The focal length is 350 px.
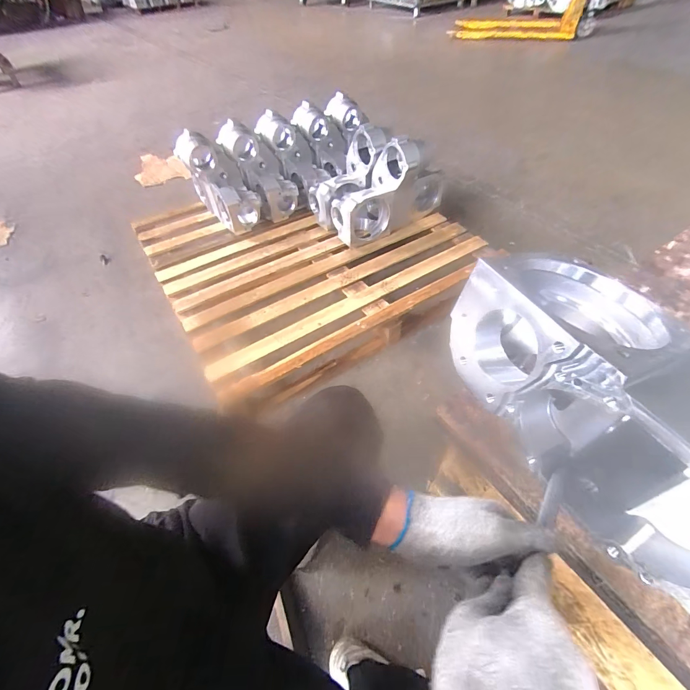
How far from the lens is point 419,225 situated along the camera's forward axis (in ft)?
4.54

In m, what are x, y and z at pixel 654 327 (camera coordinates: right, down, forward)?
(0.317, -0.017, 0.356)

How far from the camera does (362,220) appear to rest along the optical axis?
1.40 metres

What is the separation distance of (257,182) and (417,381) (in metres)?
0.97

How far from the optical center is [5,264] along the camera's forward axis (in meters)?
1.53

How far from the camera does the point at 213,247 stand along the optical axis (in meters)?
1.37

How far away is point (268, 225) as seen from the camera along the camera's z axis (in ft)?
4.67

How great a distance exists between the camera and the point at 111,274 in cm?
147.6

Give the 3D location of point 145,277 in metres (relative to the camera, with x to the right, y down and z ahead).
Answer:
(-0.824, -0.280, 1.431)

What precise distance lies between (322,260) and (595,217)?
4.286ft

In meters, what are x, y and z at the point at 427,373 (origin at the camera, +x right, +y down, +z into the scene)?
(0.271, 0.093, 1.139)

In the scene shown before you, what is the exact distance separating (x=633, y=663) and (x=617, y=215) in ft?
5.51

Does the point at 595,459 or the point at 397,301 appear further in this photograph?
the point at 397,301

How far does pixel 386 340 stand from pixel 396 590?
0.71 m

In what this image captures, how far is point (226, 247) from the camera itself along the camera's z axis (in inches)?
53.54

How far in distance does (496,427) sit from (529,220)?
1.50 m

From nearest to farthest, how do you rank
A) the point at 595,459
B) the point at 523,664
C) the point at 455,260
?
the point at 523,664, the point at 595,459, the point at 455,260

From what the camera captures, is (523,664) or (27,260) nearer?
(523,664)

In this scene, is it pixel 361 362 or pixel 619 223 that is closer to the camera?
pixel 361 362

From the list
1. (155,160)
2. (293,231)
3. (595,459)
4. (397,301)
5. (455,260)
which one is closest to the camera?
(595,459)

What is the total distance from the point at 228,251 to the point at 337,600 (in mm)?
1193

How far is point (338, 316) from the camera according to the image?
3.706 ft

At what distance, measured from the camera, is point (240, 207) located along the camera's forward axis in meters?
1.30
